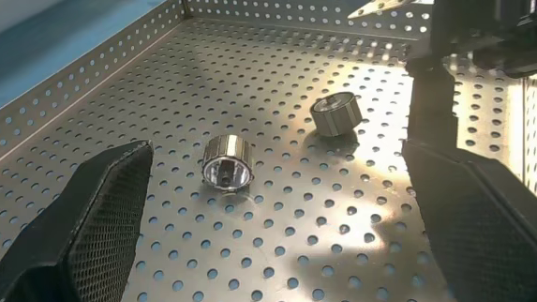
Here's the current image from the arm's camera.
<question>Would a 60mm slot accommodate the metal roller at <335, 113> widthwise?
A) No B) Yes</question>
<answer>B) Yes</answer>
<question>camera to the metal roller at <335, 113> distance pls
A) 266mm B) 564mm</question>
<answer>A) 266mm</answer>
